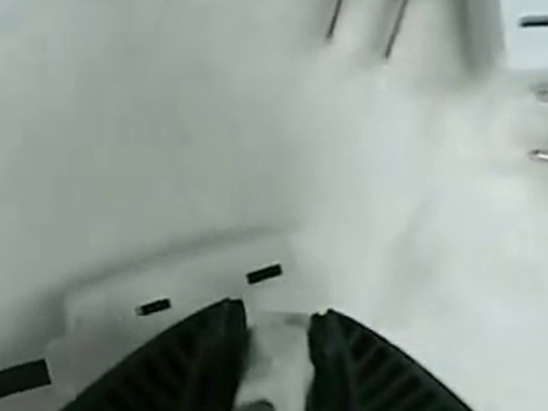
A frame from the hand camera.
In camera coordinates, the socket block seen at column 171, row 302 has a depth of 0.17 m.
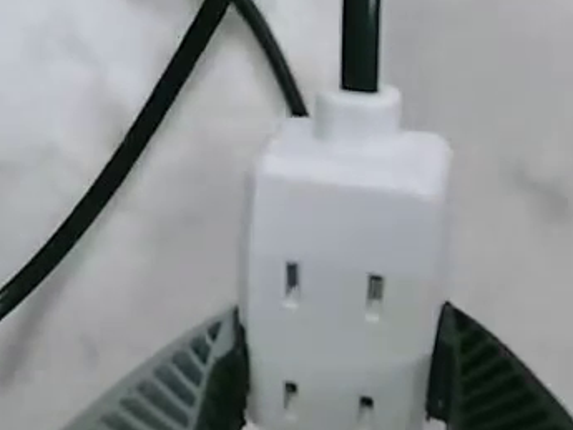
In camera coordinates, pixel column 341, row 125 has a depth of 0.11 m.
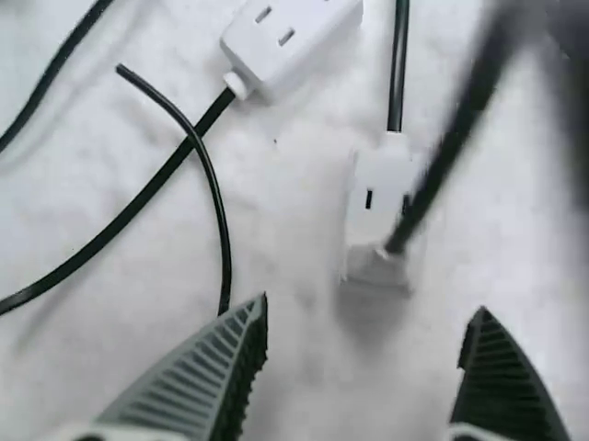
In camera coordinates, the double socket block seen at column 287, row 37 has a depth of 0.14 m.
